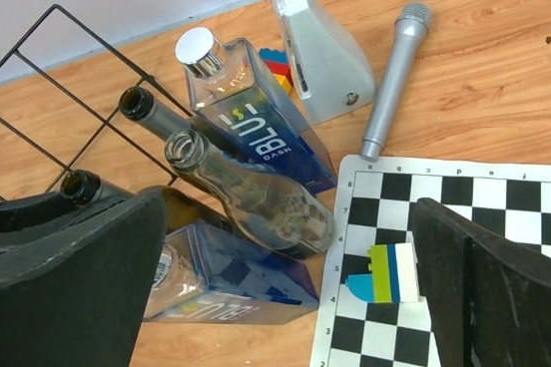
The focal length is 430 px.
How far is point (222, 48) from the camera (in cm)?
33.2
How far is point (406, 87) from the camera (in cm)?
59.9
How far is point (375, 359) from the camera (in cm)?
48.3
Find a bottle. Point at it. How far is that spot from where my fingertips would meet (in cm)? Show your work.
Where the fingertips would meet: at (286, 201), depth ≈ 14.9 cm
Bottle: at (272, 206), depth ≈ 40.5 cm
Ahead = object depth - fingertip depth = 40.5 - 14.9 = 25.6 cm
Right of the fingertips ≈ -2.4 cm
Down from the fingertips ≈ 3.7 cm
Distance = √(ahead² + right² + down²) = √(25.6² + (-2.4)² + 3.7²) = 26.0 cm
